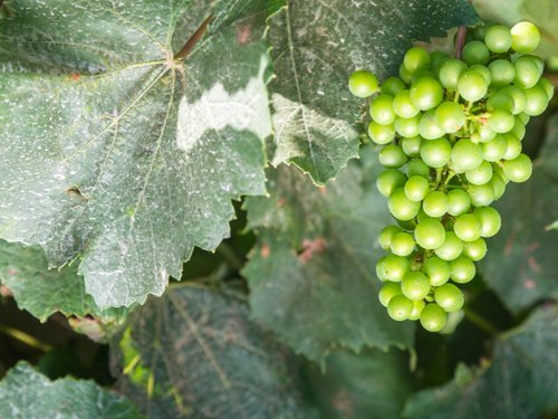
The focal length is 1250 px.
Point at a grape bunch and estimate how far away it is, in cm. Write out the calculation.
Location: (450, 161)
Opposite edges: (407, 317), (488, 27)
Apparent span = √((488 - 407)² + (317 - 27)²) = 301 px
Actual span ≈ 12.7 cm
Depth = focal length × actual span / apparent span = 1250 × 12.7 / 301 = 52.7 cm
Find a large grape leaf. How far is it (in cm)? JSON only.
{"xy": [117, 123], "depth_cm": 54.1}
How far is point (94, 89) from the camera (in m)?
0.540
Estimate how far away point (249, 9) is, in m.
0.513
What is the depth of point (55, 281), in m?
0.593
